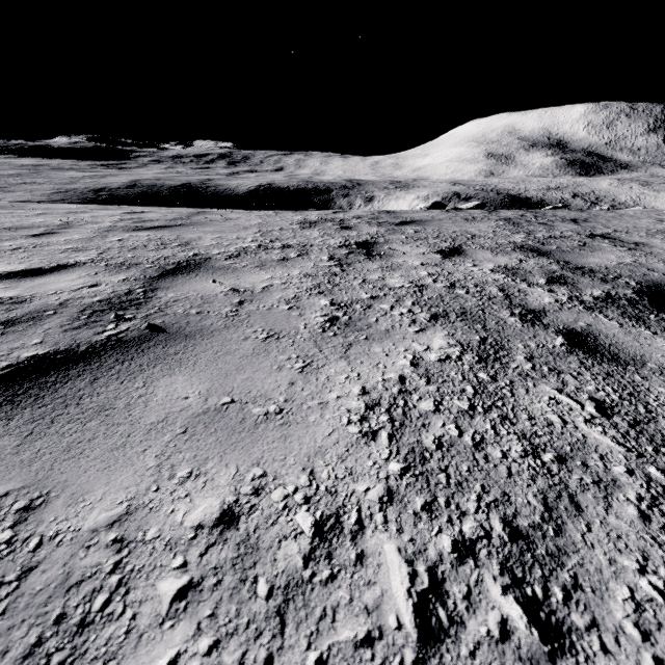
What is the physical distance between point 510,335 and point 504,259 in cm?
212

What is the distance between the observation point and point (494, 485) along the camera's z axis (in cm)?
102

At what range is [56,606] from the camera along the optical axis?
712 mm

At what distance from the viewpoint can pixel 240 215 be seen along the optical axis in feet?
21.0

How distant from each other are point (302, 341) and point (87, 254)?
9.73 feet

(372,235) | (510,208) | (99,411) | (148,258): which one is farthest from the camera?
(510,208)

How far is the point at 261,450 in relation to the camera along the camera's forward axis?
1116 millimetres

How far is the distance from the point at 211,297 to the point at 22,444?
1424mm

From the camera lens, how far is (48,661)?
634 mm

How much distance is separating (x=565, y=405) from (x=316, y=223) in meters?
4.99

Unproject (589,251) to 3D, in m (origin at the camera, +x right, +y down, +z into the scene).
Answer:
(3.25, -1.02, 4.20)

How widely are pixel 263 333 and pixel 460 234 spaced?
429 cm

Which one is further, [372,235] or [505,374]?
[372,235]

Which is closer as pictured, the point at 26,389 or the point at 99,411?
the point at 99,411

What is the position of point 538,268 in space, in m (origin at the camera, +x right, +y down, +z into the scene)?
(2.09, -0.65, 3.38)

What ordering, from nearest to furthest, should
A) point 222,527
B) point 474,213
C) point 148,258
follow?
point 222,527, point 148,258, point 474,213

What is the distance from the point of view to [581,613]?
728 millimetres

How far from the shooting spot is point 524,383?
4.96 ft

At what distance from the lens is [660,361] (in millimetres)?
1737

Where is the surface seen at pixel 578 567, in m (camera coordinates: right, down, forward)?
(0.60, 0.58, 0.81)

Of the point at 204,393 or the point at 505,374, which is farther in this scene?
the point at 505,374

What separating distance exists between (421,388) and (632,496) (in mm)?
731

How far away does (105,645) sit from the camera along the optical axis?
656 mm
